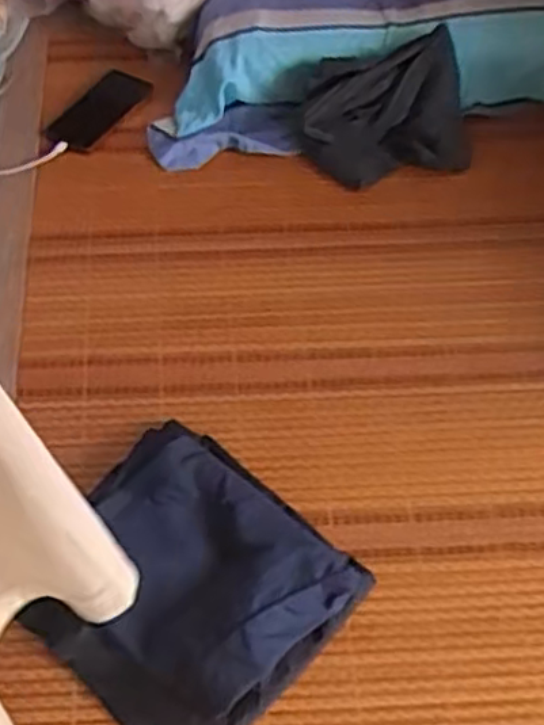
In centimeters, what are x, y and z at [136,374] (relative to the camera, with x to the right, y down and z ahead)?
(-15.2, 1.4, 93.0)

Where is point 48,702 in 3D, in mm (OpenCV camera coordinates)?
(-194, 295, 708)

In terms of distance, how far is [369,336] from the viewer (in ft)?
3.19

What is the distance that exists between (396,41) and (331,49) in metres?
0.09

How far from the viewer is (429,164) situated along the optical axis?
45.08 inches

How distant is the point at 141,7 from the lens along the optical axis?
4.003 feet

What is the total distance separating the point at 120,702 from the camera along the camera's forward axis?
0.70 meters

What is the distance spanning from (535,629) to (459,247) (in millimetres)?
479

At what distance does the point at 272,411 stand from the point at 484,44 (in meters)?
0.63

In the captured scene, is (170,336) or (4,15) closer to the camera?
(170,336)

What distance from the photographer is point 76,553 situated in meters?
0.38

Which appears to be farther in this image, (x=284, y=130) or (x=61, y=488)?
(x=284, y=130)

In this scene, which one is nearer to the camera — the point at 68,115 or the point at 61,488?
the point at 61,488

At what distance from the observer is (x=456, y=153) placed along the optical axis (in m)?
1.15

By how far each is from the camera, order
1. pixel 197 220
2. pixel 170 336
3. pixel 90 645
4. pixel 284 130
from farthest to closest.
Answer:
pixel 284 130 > pixel 197 220 > pixel 170 336 > pixel 90 645

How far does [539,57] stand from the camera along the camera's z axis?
1208 millimetres

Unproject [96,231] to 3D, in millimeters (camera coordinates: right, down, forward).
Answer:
(-222, -166, 1051)

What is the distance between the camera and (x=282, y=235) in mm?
1068

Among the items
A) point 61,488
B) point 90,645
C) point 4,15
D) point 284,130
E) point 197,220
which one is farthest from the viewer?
point 4,15

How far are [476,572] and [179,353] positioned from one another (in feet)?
1.27

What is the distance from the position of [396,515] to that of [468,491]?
0.259ft

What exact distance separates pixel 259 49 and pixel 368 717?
88.0 centimetres

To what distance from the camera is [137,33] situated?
126.0cm
